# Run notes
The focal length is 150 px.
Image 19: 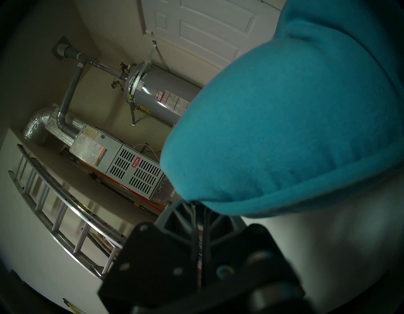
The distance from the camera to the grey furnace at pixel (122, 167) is 4.8 feet.
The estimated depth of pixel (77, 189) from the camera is 4.5 feet.
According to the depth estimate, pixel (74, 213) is 4.2 feet from the camera.
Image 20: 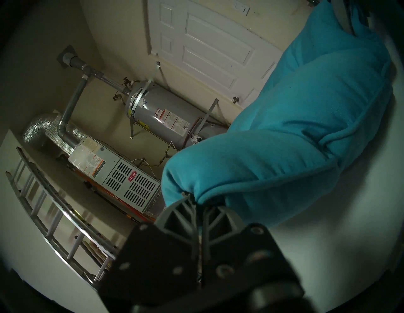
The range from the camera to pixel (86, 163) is 4.8 feet.
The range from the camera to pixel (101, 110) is 7.6 feet.
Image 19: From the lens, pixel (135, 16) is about 4.3 feet away.
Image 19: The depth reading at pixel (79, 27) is 5.2 feet.
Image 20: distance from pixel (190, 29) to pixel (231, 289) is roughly 5.3 feet
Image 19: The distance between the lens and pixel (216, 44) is 4.4 feet.
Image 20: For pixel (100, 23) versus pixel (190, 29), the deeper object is pixel (100, 23).
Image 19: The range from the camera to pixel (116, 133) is 7.2 feet.
